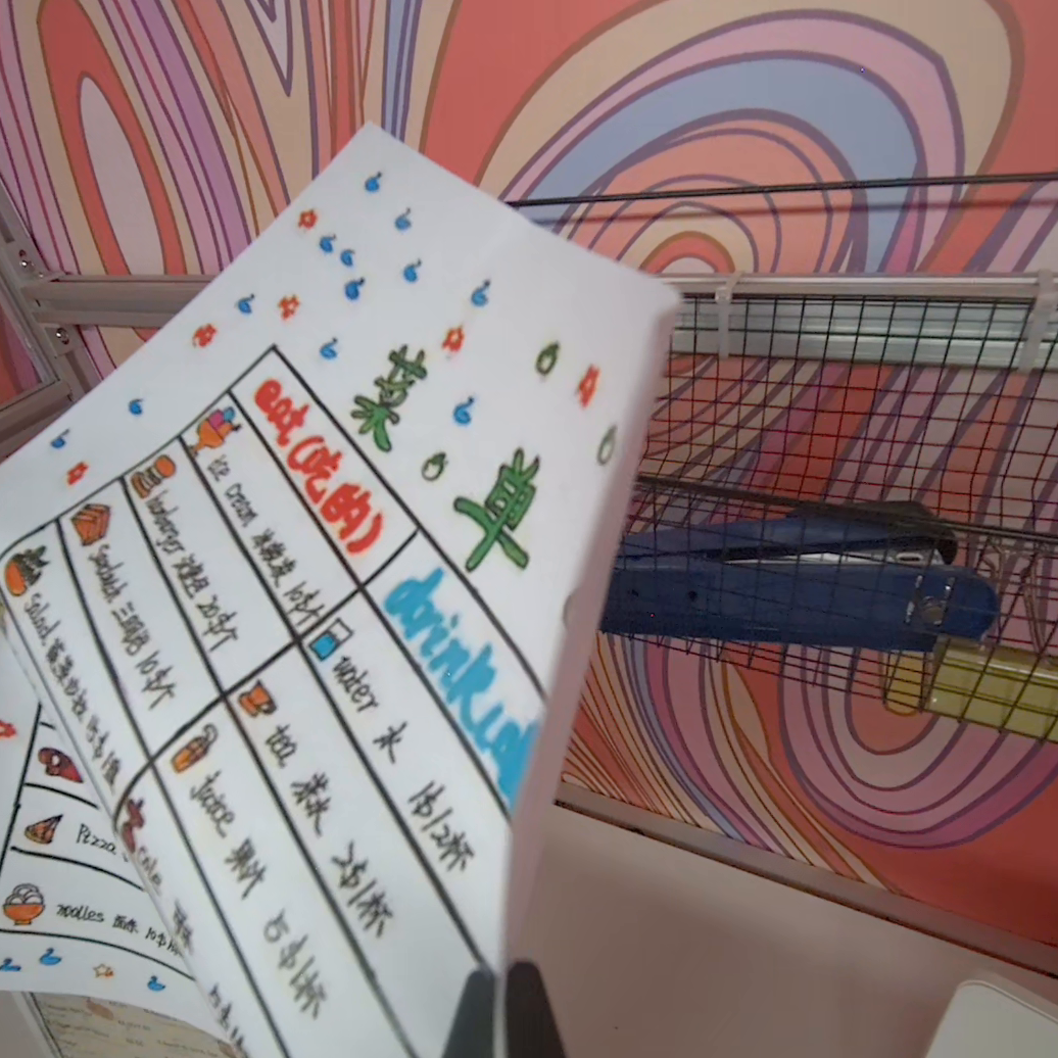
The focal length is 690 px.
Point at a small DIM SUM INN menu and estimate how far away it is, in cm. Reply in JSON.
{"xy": [289, 559], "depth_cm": 15.6}
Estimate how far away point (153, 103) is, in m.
0.485
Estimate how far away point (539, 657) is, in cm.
11.9
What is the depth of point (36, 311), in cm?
62.8
